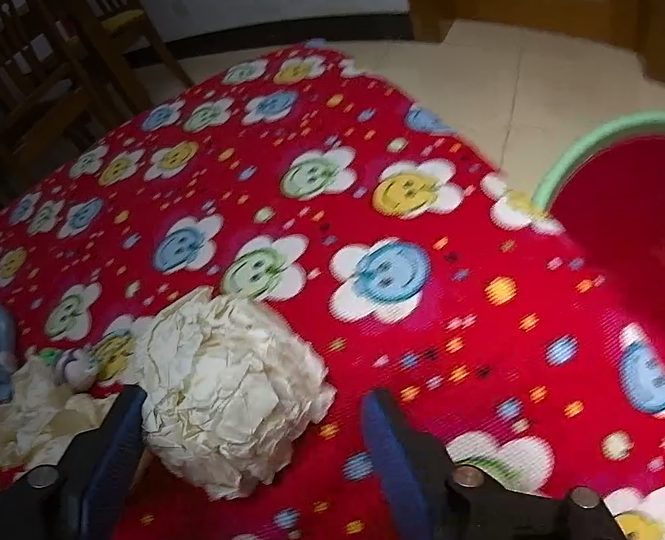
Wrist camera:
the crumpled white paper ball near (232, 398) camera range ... 10.4 cm
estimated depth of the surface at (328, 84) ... 25.7 cm
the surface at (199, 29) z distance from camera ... 177.0 cm
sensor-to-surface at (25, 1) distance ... 74.5 cm
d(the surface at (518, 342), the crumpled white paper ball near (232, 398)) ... 9.0 cm
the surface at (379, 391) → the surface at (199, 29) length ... 216.7 cm
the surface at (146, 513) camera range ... 11.9 cm
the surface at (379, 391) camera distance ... 10.5 cm
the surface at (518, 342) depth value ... 12.6 cm
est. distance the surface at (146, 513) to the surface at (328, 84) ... 25.7 cm
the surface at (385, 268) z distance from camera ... 15.8 cm
